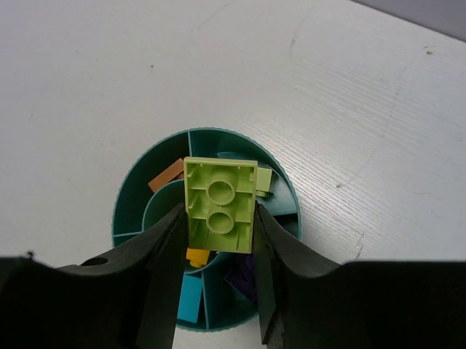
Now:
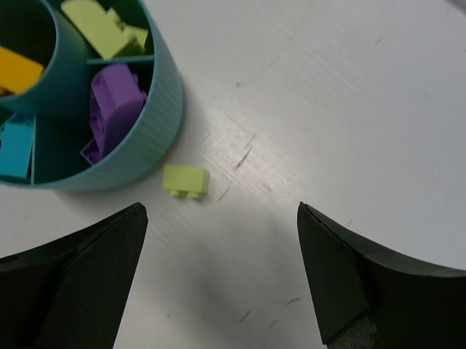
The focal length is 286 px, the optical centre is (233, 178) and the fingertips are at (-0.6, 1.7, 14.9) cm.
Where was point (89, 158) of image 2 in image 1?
[232, 283]
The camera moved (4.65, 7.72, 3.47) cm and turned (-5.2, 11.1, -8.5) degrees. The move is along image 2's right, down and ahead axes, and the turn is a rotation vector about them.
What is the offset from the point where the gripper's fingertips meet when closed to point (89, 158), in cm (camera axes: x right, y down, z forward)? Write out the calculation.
In image 1: (232, 283)
Lens distortion: small
Without the rotation = (232, 283) rotated by (5.2, -11.1, 8.5) degrees = (163, 251)
Disparity in y = 251 − 158 = 93 px
Pixels from centre = 251 − 178 = 73 px
Depth = (focal length × move down − pixels from centre × move ahead) / disparity = (286 × 7.72 − 73 × 3.47) / 93 = (2207.92 − 253.31) / 93 = 1954.61 / 93 = 21.0 cm
Right of the camera = (x − centre x) × depth / focal length = (89 − 233) × 21.0 / 286 = -10.6 cm
Down from the camera = (y − centre y) × depth / focal length = (158 − 178) × 21.0 / 286 = -1.5 cm
From the fingertips = (right, down, depth) − fingertips = (-10.6, -1.5, 21.0) − (-0.6, 1.7, 14.9) = (-10.0, -3.2, 6.1) cm
Between the fingers? no
